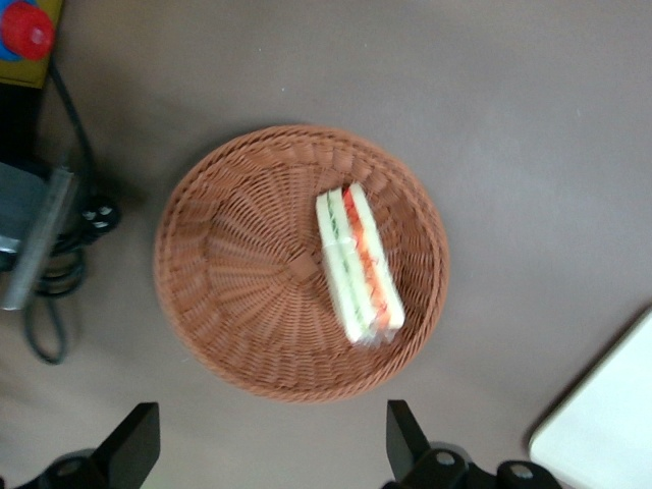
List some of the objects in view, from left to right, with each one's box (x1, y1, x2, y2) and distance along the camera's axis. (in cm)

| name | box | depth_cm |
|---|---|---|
| brown wicker basket | [155, 125, 448, 402] | 43.2 |
| wrapped sandwich | [316, 183, 404, 344] | 33.2 |

